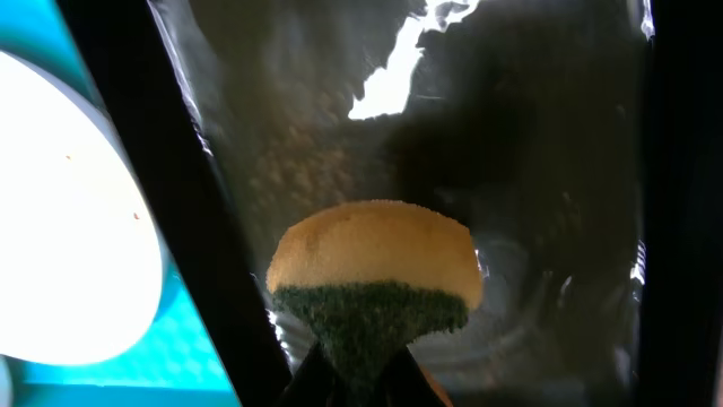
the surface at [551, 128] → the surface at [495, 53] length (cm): 3.4
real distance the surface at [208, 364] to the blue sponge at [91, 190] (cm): Not in this picture.
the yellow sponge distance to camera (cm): 7.5
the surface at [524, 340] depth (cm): 17.1
